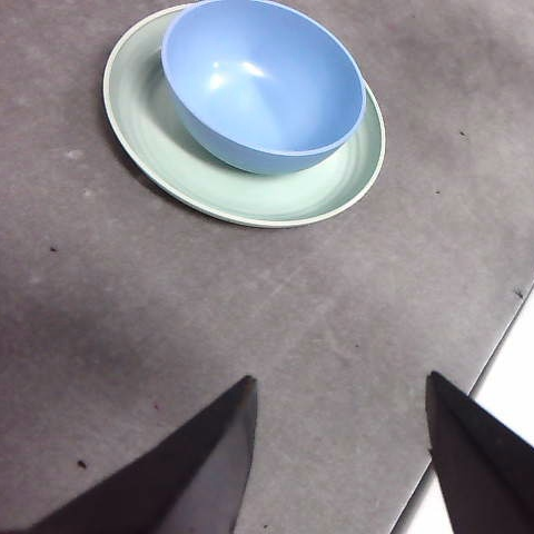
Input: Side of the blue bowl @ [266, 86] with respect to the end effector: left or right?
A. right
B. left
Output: B.
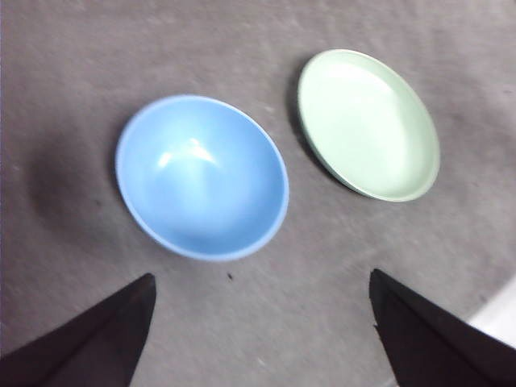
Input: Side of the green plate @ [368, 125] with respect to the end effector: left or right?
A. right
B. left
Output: A.
